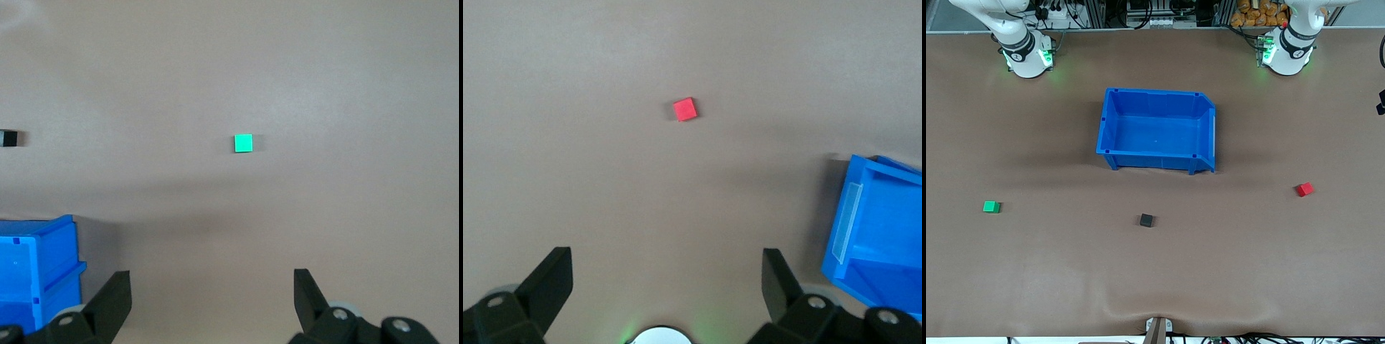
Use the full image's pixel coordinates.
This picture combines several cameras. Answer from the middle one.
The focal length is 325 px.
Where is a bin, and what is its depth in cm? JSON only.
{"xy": [886, 236], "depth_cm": 65.2}
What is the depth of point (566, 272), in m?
0.15
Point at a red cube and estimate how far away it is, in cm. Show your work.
Position in the image: (684, 109)
Edge pixels: (681, 99), (689, 120)
Apparent span = sqrt((689 - 681)^2 + (120 - 99)^2) = 22 px
Actual span ≈ 3.9 cm
Depth = focal length * actual span / apparent span = 325 * 3.9 / 22 = 57.6 cm
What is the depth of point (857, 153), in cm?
61.7
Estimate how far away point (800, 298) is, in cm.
11.1
